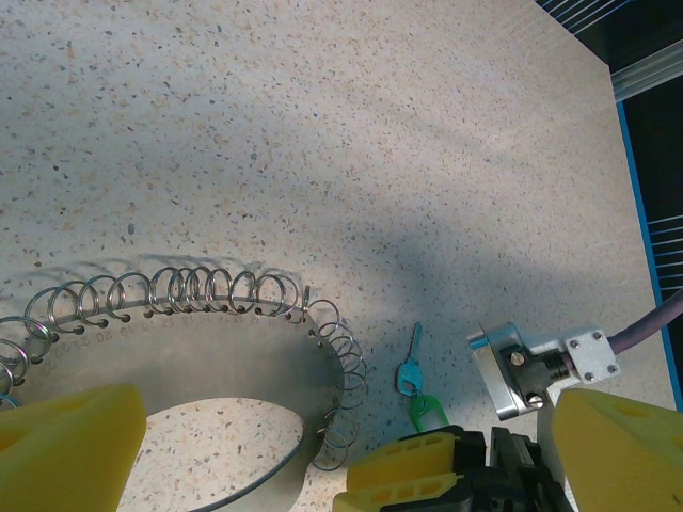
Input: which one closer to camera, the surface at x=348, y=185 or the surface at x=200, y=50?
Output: The surface at x=200, y=50.
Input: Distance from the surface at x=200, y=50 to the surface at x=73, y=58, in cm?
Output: About 6.9 centimeters.
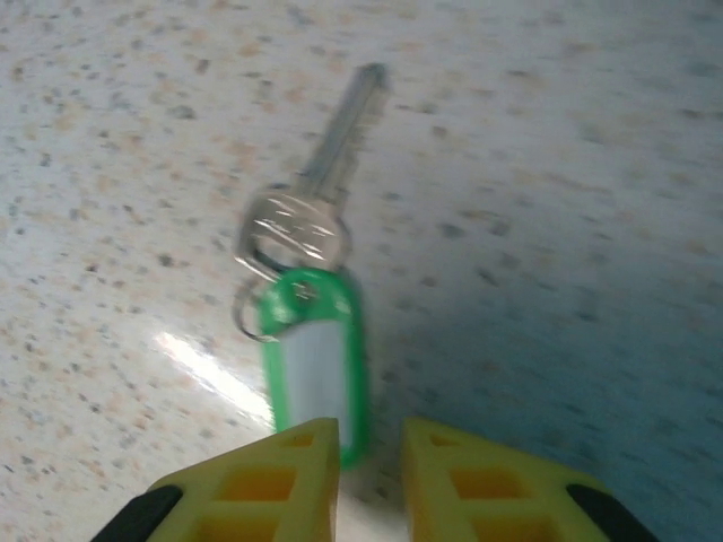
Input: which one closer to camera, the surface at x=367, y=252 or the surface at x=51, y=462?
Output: The surface at x=367, y=252.
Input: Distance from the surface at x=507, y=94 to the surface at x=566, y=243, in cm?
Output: About 3.3 centimeters.
